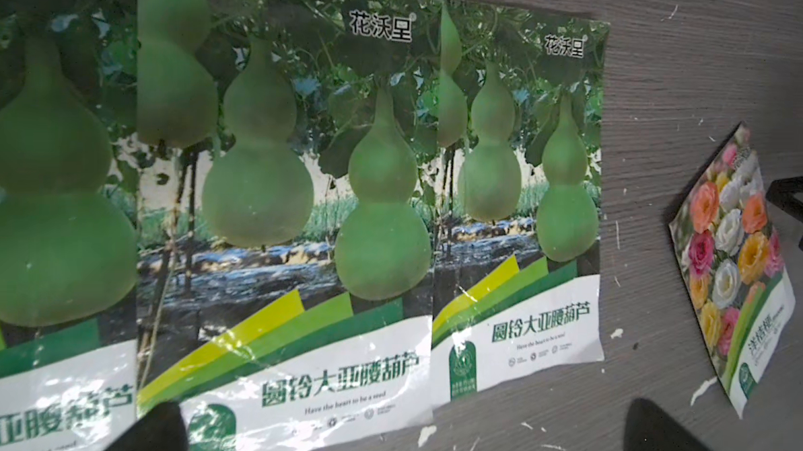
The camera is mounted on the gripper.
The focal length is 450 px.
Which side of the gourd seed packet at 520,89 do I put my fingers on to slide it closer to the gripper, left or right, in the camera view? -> right
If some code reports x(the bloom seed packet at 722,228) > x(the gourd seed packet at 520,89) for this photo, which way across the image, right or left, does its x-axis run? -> right
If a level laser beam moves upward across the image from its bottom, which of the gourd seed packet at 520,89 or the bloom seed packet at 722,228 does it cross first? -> the bloom seed packet
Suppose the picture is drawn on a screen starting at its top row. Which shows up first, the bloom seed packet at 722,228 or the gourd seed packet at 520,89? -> the gourd seed packet
